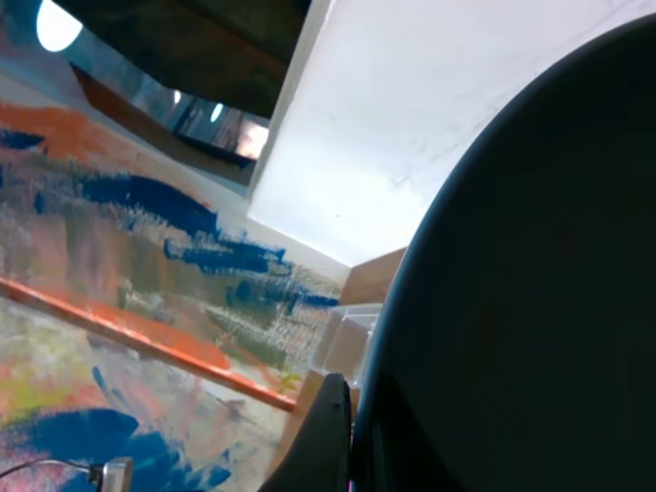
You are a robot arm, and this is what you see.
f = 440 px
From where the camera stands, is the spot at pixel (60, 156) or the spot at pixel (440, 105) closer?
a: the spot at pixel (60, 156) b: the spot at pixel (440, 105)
b
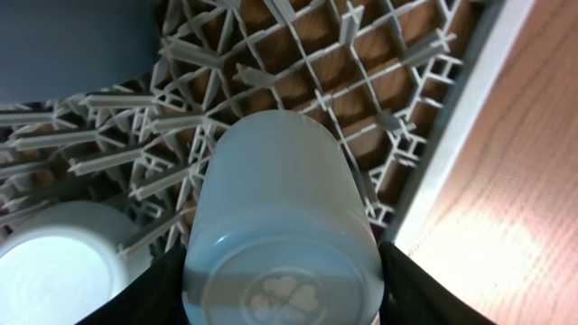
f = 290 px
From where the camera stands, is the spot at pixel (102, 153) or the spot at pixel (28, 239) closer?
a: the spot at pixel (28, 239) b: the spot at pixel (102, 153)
a
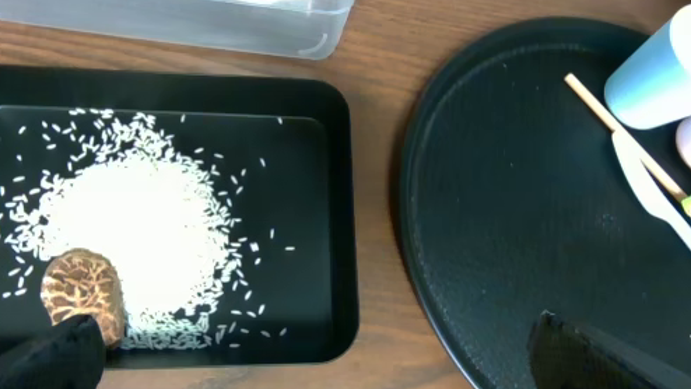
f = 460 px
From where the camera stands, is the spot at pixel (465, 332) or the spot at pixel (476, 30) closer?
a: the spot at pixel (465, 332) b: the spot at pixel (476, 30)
a
